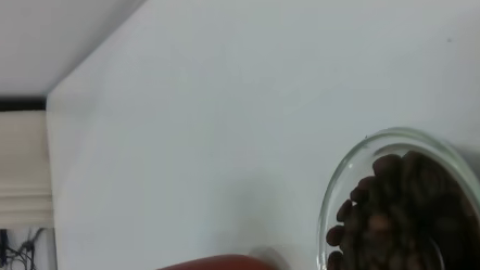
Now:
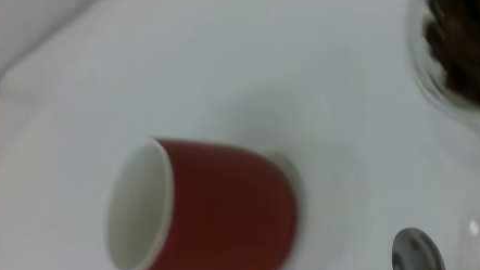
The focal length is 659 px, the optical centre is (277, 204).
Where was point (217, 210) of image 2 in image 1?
out of view
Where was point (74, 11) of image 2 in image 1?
[92, 44]
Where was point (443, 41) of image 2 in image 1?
out of view
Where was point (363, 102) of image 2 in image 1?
hidden
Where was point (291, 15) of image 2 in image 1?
[266, 100]
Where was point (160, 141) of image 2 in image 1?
out of view
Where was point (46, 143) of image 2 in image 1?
[93, 175]
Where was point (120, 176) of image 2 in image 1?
out of view
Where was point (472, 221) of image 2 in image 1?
out of view
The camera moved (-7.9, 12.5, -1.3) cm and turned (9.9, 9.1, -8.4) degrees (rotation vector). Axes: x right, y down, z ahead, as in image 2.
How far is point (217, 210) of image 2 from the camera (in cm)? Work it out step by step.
Same point in image 1: out of view, so can't triangulate
Depth ≈ 35.3 cm
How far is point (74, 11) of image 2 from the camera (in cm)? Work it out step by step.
Same point in image 1: (92, 44)
Lens distortion: small
Corrected for the turn = (92, 44) rotated by (-9.9, -9.1, 8.4) degrees = (-1, 122)
Parallax in y = 122 − 11 = 111 px
Pixels from centre = 122 − 204 = -82 px
Depth = (focal length × move down − pixels from centre × move ahead) / parallax = (659 × 12.5 − (-82) × (-1.3)) / 111 = (8237.5 − 106.6) / 111 = 8130.9 / 111 = 73.3 cm
